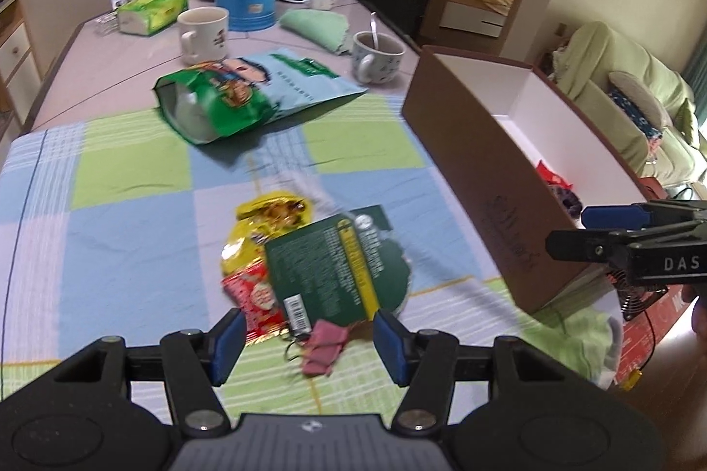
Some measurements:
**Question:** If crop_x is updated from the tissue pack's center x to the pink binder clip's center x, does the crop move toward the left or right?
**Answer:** right

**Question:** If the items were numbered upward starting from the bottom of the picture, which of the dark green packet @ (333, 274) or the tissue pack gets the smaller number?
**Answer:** the dark green packet

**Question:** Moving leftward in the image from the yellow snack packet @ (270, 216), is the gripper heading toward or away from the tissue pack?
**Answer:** toward

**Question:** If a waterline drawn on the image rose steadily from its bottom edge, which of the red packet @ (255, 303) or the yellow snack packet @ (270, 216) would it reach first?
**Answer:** the red packet

